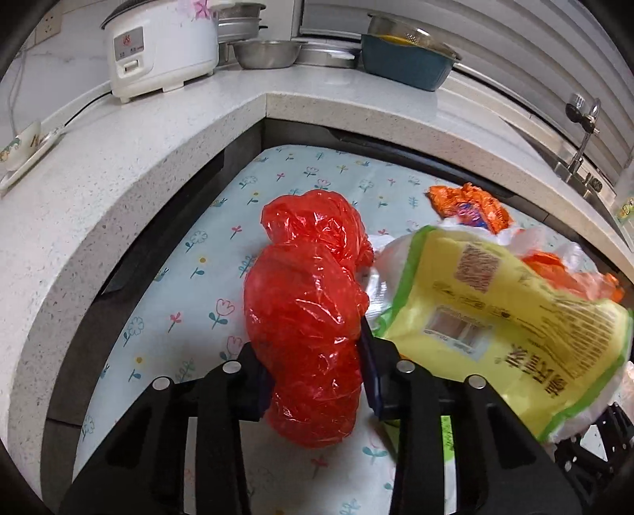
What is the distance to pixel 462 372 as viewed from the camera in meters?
0.095

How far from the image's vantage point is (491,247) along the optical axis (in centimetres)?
9.3

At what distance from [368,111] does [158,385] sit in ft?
1.072

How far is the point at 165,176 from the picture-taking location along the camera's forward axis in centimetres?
16.2

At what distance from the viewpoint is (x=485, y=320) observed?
9.7 centimetres

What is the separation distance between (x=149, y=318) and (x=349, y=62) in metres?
0.666

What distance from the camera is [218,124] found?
0.675ft

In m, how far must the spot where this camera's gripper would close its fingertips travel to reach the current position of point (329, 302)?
0.044

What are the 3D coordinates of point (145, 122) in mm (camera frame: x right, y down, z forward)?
(-210, -164, 208)

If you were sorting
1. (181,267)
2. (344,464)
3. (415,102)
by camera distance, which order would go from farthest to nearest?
(415,102) → (181,267) → (344,464)

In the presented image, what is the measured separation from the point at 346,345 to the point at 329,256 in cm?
3.9

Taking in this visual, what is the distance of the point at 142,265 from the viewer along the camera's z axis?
0.516 ft

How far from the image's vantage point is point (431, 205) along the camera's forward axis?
0.259 metres

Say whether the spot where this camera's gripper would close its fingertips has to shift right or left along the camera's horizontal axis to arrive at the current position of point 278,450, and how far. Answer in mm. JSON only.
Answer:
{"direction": "left", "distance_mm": 22}

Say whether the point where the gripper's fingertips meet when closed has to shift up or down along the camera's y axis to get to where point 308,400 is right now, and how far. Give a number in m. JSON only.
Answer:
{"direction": "down", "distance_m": 0.024}

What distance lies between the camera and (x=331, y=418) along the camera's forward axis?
0.302 ft

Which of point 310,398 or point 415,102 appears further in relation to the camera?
point 415,102

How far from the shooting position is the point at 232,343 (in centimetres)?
14.8

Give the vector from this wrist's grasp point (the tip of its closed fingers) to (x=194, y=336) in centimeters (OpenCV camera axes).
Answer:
(-8.5, 2.0, 1.6)

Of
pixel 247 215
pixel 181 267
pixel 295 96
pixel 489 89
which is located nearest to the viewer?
pixel 181 267

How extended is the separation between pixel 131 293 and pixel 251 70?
0.498m

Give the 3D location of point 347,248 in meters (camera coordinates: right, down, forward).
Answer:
(0.016, -0.004, 0.132)

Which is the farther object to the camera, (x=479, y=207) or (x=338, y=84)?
(x=338, y=84)

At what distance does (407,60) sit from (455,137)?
0.328m

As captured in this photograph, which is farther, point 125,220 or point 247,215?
point 247,215

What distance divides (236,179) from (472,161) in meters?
0.307

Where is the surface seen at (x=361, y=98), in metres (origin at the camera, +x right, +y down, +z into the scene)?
(0.061, -0.219, 0.283)
